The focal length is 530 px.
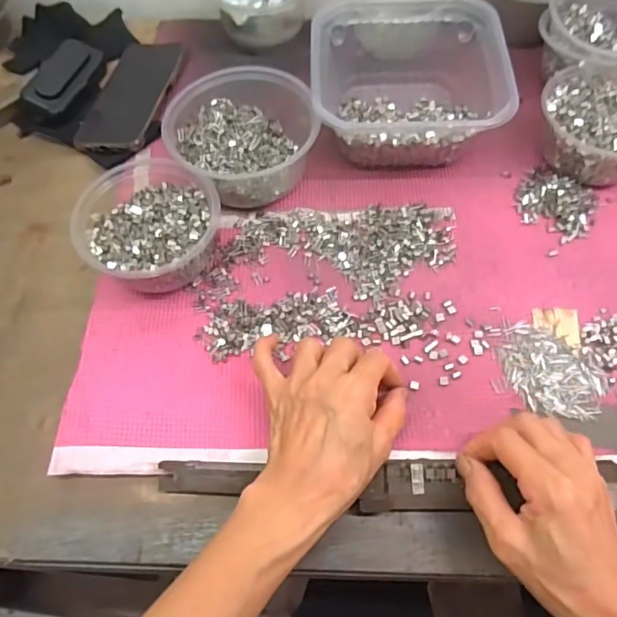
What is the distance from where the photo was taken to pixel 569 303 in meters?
0.433

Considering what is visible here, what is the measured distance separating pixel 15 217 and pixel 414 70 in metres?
0.436

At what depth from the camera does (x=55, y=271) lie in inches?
18.72

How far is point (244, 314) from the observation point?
0.436m

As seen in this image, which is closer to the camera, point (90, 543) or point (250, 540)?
point (250, 540)

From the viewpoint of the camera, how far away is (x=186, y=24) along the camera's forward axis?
2.093ft

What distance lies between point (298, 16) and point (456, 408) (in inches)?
17.77

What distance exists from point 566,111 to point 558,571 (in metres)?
0.371

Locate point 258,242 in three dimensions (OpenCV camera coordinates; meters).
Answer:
(-0.044, -0.059, 0.471)

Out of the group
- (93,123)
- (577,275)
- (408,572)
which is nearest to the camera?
(408,572)

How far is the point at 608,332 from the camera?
415 millimetres

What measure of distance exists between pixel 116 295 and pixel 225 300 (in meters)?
0.095

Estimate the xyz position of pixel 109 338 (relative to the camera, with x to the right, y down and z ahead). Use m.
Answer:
(-0.164, 0.025, 0.435)

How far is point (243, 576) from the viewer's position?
29.5cm

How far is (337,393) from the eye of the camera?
33.1 cm

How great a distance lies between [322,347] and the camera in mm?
381

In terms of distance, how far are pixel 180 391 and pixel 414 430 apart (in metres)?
0.180

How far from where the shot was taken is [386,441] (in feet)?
1.148

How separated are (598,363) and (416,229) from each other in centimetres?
18.0

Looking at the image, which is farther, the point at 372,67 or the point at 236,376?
the point at 372,67

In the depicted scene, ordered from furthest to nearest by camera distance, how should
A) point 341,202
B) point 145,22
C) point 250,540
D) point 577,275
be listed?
point 145,22
point 341,202
point 577,275
point 250,540

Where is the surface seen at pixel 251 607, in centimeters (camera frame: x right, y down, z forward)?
(-3.2, 16.5, 29.2)

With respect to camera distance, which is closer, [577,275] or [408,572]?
[408,572]
